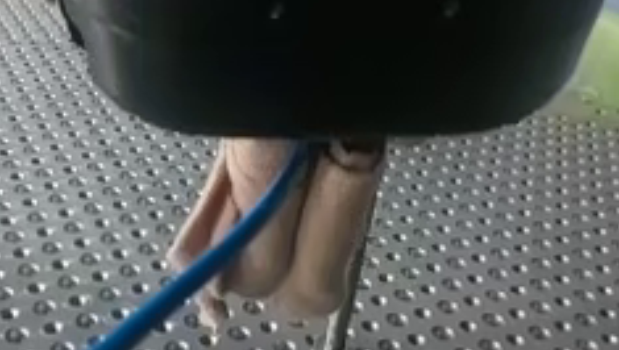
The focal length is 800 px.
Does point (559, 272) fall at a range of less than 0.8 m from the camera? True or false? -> true
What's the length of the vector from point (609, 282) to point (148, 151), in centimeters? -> About 25.4 cm, straight-line.
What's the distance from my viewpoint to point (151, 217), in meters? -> 0.404 m from the camera.
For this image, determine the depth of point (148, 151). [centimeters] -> The camera is 45.9 cm from point (148, 151).
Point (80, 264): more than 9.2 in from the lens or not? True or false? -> true
